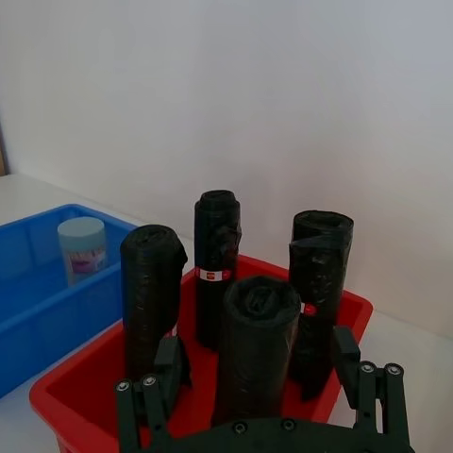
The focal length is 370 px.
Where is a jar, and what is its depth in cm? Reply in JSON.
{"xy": [81, 251], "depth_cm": 41.0}
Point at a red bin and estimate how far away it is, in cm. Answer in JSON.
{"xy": [79, 381], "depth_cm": 26.7}
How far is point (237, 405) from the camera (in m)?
0.21
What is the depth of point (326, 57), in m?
0.39
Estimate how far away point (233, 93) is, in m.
0.46
